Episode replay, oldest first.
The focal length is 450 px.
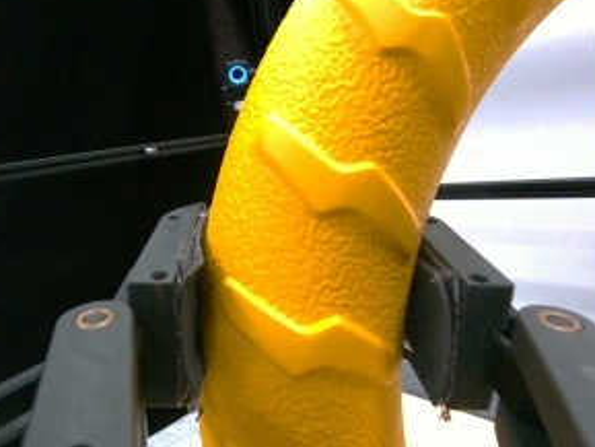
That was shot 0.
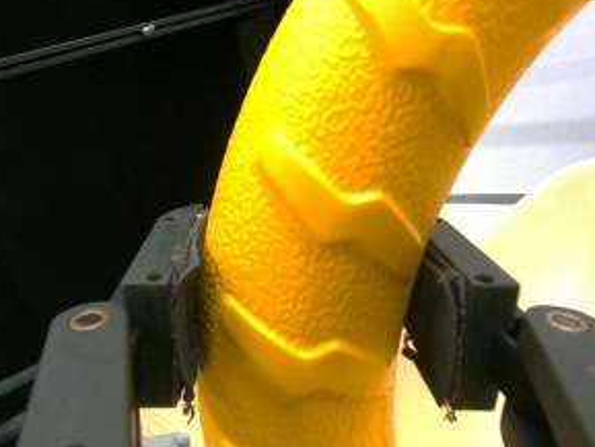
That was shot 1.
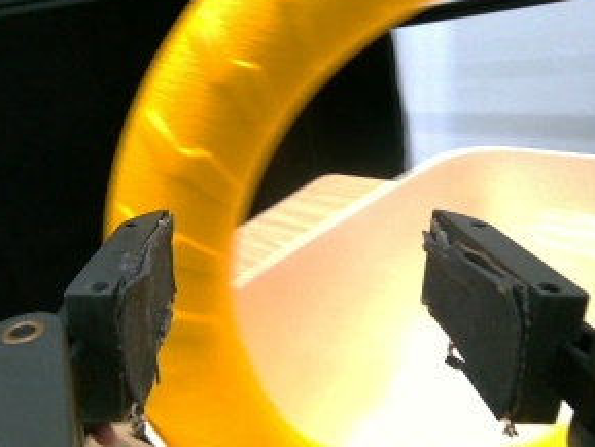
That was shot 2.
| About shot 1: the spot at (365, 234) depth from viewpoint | 0.067 metres |
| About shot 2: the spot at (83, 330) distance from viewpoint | 0.067 metres |
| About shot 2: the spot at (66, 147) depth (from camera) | 1.135 metres |
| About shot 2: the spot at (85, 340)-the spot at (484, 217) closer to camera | the spot at (85, 340) |
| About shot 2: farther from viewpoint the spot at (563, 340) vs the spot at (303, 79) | the spot at (303, 79) |
